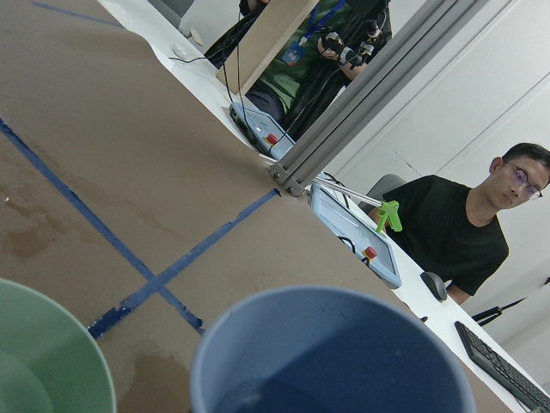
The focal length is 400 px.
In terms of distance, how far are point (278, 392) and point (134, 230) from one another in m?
0.202

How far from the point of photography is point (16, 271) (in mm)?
241

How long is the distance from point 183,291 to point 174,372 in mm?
75

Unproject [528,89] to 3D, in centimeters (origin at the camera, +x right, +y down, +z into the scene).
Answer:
(140.7, -64.1, 220.4)

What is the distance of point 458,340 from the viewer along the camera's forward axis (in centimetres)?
108.6

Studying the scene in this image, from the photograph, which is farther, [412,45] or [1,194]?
[412,45]

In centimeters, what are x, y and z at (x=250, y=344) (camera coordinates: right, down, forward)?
(-1.2, 6.6, 18.7)

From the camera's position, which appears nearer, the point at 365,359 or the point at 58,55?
the point at 365,359

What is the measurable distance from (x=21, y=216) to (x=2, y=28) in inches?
10.75

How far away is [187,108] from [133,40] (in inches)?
6.75

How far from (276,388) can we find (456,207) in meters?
1.498

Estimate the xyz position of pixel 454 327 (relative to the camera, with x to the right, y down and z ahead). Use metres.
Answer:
(0.512, 0.351, 1.142)

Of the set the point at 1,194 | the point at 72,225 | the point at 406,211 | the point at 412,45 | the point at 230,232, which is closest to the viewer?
the point at 1,194

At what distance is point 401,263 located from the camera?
123.5 centimetres

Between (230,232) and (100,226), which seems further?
(230,232)

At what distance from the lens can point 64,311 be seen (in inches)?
7.76

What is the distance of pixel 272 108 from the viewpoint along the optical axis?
1.540 m

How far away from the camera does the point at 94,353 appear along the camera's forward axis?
195 mm

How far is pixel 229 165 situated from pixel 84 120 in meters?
0.218

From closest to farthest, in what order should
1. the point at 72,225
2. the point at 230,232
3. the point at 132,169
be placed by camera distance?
1. the point at 72,225
2. the point at 132,169
3. the point at 230,232

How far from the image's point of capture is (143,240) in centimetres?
34.0

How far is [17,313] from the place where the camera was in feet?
0.632

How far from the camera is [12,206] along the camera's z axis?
0.273 meters
